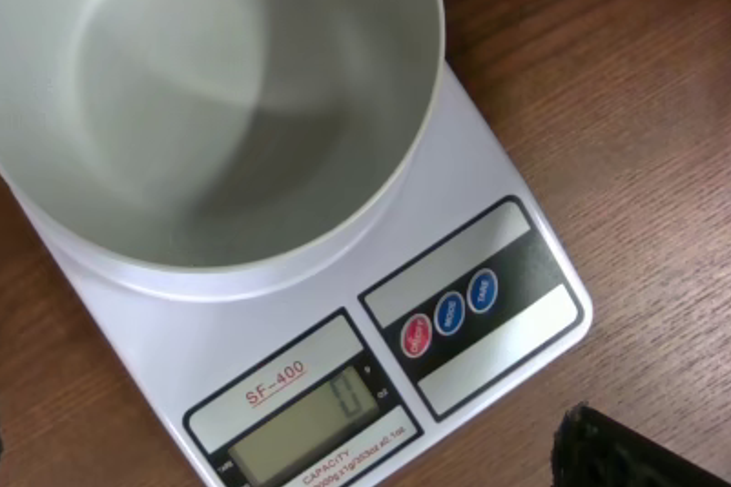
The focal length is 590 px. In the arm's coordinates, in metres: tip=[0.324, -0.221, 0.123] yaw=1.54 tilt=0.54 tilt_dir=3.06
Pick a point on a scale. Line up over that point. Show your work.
Scale: at (312, 380)
Going straight down, the gripper lands at: (273, 349)
Gap right in the image ~ 0.013 m
Gap up in the image ~ -0.011 m
Image right, in the arm's axes = (cos(yaw), sin(yaw)) = (cos(1.54), sin(1.54)) = (0.031, 1.000)
Image up, in the arm's axes = (-sin(yaw), cos(yaw)) = (-1.000, 0.031)
Move = gap right * image right + gap up * image up = 0.013 * (0.031, 1.000) + (-0.011) * (-1.000, 0.031) = (0.011, 0.013) m
Target = tip + move = (0.324, -0.221) + (0.011, 0.013) = (0.335, -0.208) m
Length of the move = sqrt(0.011**2 + 0.013**2) = 0.017 m
Lined up already (within 0.02 m)? 0.017 < 0.02, so yes
